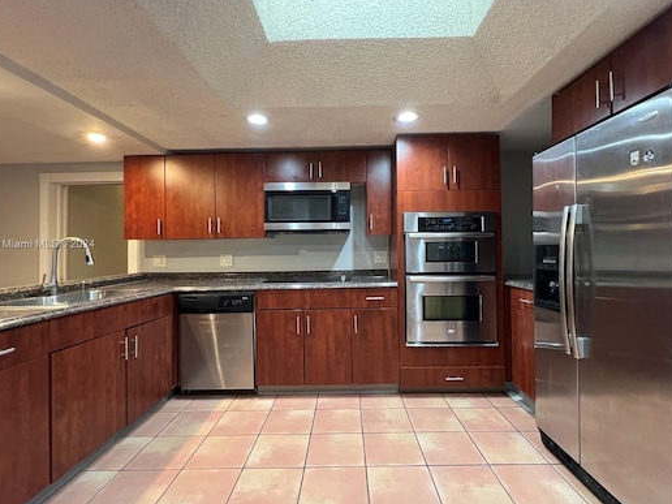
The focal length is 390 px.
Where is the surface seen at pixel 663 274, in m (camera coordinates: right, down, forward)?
(1.15, 0.08, 1.34)

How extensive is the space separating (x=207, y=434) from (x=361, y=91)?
89.7 inches

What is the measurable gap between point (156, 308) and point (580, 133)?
2.81 m

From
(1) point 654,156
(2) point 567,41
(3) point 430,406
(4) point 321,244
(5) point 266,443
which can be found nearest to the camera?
(1) point 654,156

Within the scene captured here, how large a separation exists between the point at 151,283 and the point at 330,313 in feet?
5.52

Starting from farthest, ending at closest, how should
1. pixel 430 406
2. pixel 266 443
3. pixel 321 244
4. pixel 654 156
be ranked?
pixel 321 244, pixel 430 406, pixel 266 443, pixel 654 156

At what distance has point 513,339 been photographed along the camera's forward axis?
9.56 feet

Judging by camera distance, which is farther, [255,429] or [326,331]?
[326,331]

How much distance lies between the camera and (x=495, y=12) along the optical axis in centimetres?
150

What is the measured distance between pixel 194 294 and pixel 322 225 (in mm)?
1171

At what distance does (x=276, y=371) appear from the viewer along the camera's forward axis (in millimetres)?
3114

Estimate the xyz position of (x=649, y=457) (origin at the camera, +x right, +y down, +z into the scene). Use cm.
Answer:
(116, 76, 142)

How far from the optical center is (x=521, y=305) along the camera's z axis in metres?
2.71

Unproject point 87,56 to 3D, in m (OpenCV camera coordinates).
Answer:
(-1.09, -0.86, 1.72)

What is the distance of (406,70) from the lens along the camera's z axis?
195cm

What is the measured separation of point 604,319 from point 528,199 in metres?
2.33

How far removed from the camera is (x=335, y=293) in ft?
10.2

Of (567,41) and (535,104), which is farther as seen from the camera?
(535,104)

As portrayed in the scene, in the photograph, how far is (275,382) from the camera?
3.12 meters

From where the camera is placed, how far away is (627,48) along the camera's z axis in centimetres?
160

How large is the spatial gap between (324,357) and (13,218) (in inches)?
139

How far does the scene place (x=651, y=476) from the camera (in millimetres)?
1411

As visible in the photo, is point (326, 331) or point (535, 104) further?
point (326, 331)
